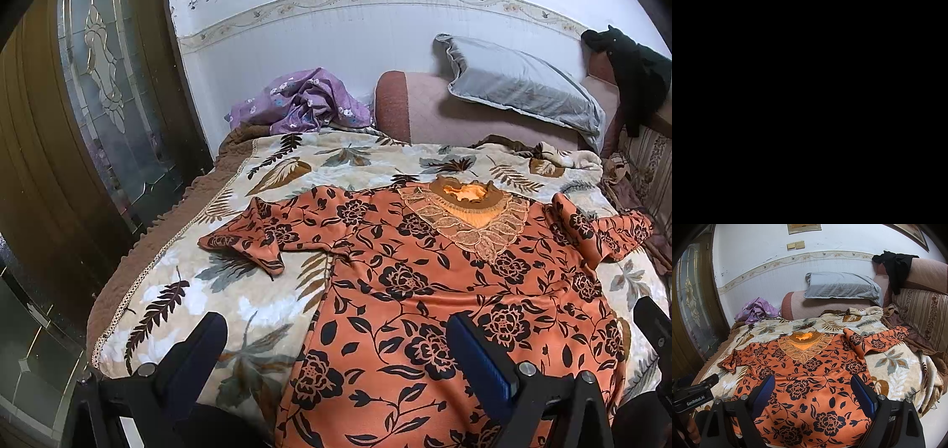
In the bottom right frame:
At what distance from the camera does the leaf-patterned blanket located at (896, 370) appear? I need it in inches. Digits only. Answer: 11.3
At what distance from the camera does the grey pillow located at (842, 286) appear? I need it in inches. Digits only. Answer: 24.6
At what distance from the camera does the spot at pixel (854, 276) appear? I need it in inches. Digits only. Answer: 27.1
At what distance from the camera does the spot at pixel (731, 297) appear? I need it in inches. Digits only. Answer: 36.6
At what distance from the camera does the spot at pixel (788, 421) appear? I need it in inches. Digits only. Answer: 8.4
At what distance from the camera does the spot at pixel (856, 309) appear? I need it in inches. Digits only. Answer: 27.6
